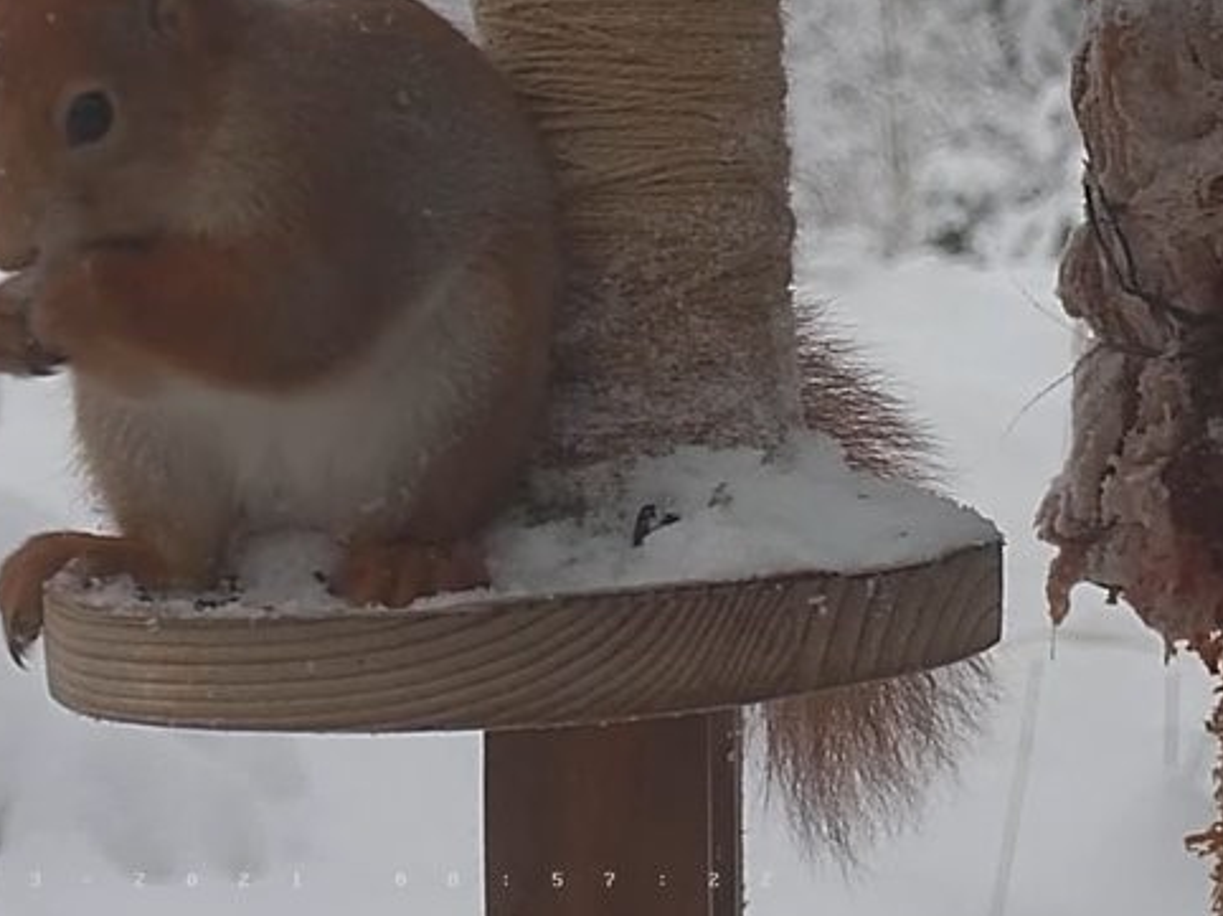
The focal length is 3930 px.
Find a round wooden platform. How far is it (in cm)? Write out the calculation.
Pixel: (518, 648)
Edge pixels: (46, 671), (998, 625)
Size in the image = √((998 - 46)² + (671 - 625)²) = 953 px
Actual size ≈ 23.5 cm
Distance = focal length · actual size / size in the image = 3930 · 23.5 / 953 = 96.9 cm
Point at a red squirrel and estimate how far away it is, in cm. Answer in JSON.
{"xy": [295, 260], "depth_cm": 96.7}
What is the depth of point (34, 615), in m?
1.029
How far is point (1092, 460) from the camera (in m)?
1.020
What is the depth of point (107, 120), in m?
0.953
